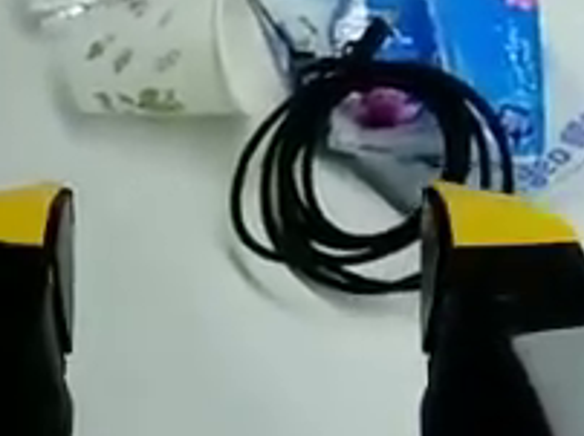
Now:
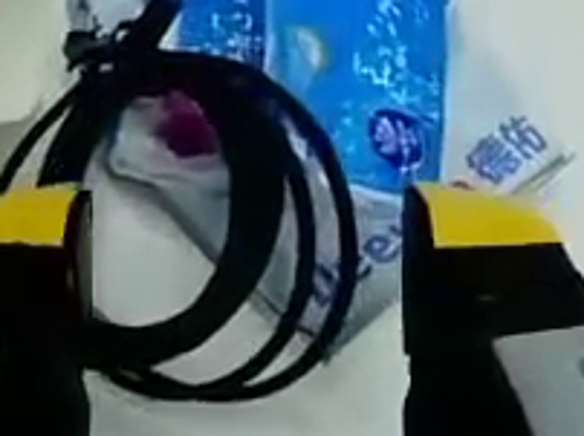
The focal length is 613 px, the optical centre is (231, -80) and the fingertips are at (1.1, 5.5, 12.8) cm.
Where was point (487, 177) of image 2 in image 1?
[573, 147]
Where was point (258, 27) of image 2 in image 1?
[428, 51]
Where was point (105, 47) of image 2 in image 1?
[330, 60]
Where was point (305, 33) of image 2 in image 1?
[461, 52]
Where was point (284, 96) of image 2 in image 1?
[463, 85]
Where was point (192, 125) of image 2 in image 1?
[390, 113]
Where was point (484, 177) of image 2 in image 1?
[571, 147]
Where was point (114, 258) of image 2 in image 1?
[325, 206]
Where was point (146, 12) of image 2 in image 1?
[363, 36]
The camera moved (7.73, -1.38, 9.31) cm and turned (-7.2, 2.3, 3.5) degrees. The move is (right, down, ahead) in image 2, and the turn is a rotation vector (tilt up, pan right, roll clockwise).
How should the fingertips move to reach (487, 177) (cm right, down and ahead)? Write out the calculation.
Match in image 1: (573, 147)
Lens distortion: too large to triangulate
Estimated depth ≈ 16.1 cm
Right of the camera ≈ 7.7 cm
Down from the camera ≈ 7.7 cm
Offset = (right, down, depth) − fingertips = (7.7, 7.7, 16.1) − (1.1, 5.5, 12.8) = (6.6, 2.2, 3.3) cm
Between the fingers? no
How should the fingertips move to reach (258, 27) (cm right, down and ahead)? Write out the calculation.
Match in image 1: (428, 51)
Lens distortion: too large to triangulate
Estimated depth ≈ 21.1 cm
Right of the camera = (x − centre x) × depth / focal length = (258 − 231) × 21.1 / 613 = 0.9 cm
Down from the camera = (y − centre y) × depth / focal length = (27 − (-80)) × 21.1 / 613 = 3.7 cm
Offset = (right, down, depth) − fingertips = (0.9, 3.7, 21.1) − (1.1, 5.5, 12.8) = (-0.2, -1.8, 8.3) cm
Between the fingers? no
